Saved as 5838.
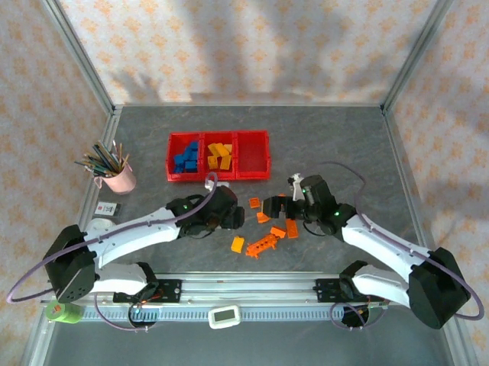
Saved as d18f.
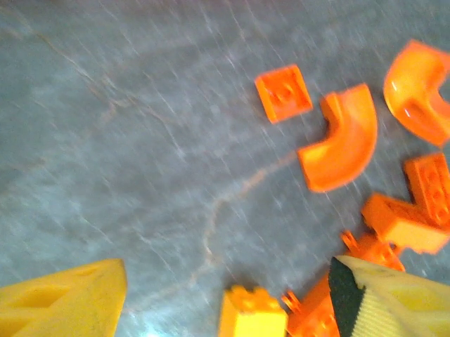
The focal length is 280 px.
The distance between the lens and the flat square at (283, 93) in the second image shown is 7.8 in.
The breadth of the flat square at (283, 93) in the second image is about 1.3 in.
